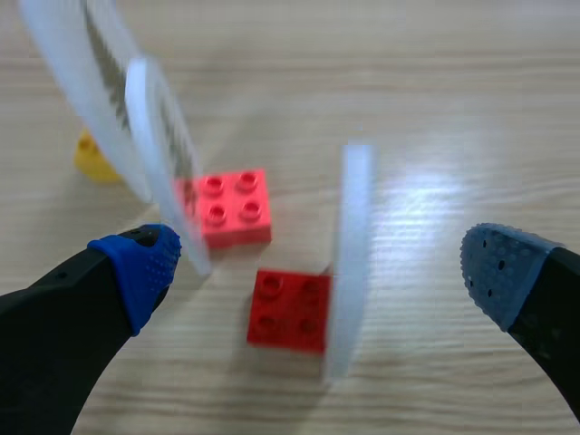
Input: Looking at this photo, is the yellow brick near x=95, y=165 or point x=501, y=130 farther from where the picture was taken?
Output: point x=501, y=130
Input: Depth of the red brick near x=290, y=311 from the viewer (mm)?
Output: 152 millimetres
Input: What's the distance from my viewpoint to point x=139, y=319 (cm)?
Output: 9.3 centimetres
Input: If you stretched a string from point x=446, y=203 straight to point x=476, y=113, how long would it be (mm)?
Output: 73 millimetres
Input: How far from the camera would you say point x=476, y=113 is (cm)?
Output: 22.5 centimetres
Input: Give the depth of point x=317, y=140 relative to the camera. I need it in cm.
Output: 21.4 centimetres
